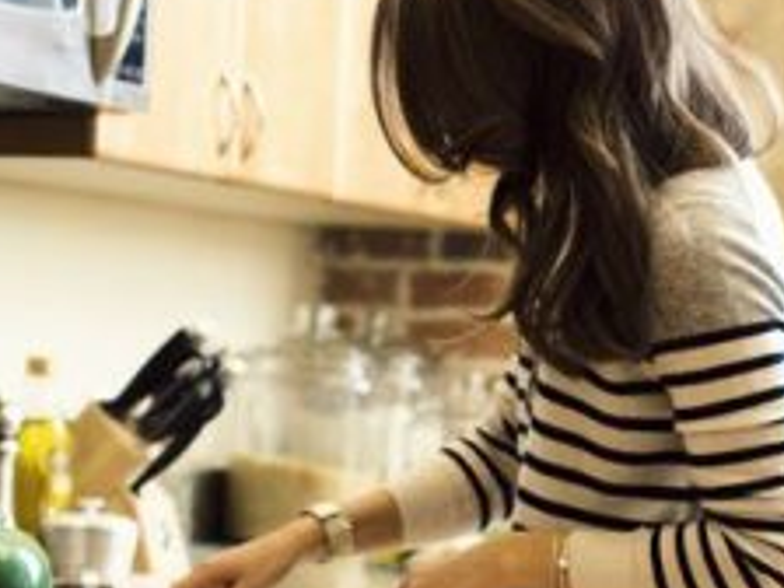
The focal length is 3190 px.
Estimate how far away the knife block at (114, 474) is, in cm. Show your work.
Edges: (68, 424), (188, 569)
True size ~ 21.2 cm
Size in pixels = sqrt((188 - 68)**2 + (569 - 424)**2) = 188 px
Depth = focal length * true size / size in pixels = 3190 * 21.2 / 188 = 359.7 cm
